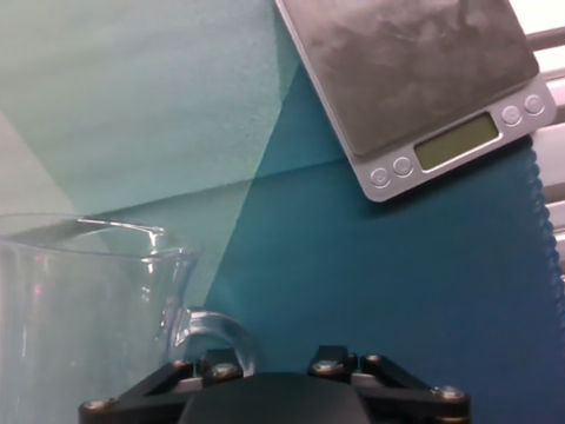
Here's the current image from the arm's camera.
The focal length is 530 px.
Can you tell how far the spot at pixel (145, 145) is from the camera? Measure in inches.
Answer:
10.7in
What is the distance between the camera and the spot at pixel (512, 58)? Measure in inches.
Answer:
10.2in
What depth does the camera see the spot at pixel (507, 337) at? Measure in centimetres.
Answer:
27.7cm
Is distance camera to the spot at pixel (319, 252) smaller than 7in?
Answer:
no
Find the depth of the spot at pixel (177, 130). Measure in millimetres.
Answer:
272mm
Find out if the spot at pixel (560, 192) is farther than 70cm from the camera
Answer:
no
